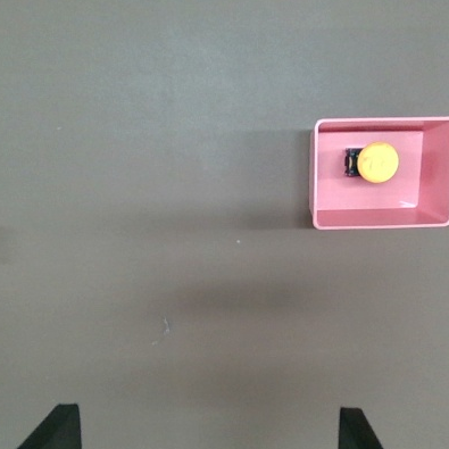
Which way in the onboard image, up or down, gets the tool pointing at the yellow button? Up, in the image.
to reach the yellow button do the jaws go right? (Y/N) Y
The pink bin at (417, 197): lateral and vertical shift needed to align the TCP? Move 21.8cm right and 9.0cm up.
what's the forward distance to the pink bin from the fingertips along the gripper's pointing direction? Approximately 35.9cm.
